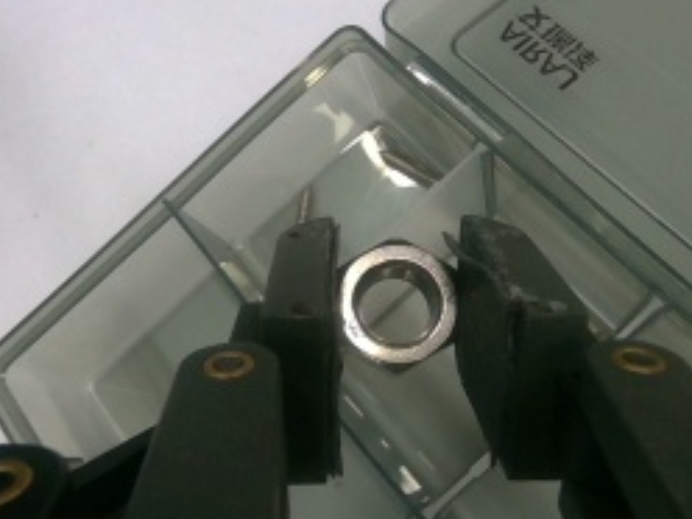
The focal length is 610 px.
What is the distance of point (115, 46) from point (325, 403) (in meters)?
0.19

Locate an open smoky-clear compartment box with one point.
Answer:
(85, 355)

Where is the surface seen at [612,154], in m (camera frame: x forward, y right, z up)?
(0.151, 0.067, 0.026)

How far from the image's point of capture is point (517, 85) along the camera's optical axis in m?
0.16

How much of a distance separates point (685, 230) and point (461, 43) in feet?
0.25

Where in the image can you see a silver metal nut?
(400, 302)

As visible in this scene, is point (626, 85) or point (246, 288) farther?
point (246, 288)

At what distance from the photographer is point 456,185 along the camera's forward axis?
0.14 m

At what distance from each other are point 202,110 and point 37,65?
0.08 meters

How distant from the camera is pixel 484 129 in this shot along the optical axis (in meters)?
0.14

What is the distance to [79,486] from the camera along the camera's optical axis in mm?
65

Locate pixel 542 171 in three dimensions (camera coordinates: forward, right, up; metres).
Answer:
(0.136, 0.044, 0.020)

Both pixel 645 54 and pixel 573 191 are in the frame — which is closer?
pixel 573 191

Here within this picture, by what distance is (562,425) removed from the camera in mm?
78

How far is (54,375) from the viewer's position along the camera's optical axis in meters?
0.17

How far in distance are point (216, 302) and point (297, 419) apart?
11.0cm

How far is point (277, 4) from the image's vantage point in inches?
8.35

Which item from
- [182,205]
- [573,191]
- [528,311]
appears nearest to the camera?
[528,311]

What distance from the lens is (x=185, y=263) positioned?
17.5cm
